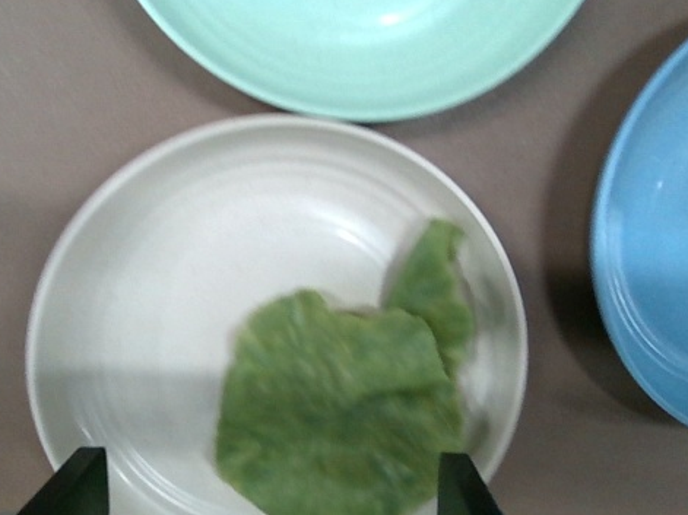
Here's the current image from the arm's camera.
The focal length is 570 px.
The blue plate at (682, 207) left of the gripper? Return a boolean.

false

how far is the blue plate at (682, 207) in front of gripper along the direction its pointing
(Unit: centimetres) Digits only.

8.9

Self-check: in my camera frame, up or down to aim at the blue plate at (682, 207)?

up

